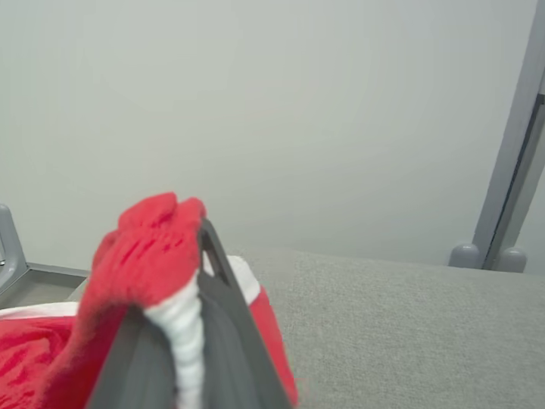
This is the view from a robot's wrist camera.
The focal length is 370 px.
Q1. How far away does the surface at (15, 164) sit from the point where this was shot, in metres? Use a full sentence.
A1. The depth of the surface at (15, 164) is 0.764 m.

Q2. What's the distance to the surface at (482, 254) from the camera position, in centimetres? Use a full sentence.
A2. The depth of the surface at (482, 254) is 70.7 cm.

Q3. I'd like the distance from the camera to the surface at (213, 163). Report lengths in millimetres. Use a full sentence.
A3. The surface at (213, 163) has a depth from the camera of 695 mm.

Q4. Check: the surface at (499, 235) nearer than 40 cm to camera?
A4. no

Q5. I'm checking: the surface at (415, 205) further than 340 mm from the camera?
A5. yes

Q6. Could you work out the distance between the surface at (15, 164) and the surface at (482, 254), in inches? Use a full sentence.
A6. From the surface at (15, 164) to the surface at (482, 254) it is 37.9 in.

